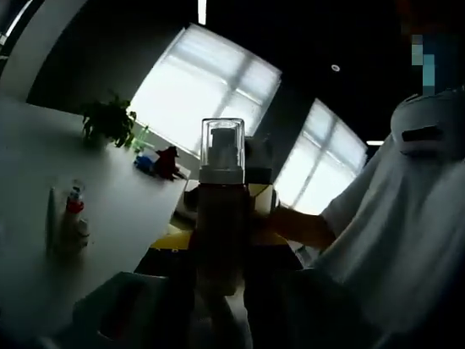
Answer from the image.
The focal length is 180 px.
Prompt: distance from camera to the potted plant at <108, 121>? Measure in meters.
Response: 0.902 m

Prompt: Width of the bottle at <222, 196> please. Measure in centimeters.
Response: 3.0 cm

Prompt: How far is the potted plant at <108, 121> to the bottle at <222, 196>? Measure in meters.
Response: 1.013 m

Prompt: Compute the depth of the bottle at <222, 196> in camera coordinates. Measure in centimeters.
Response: 10.4 cm

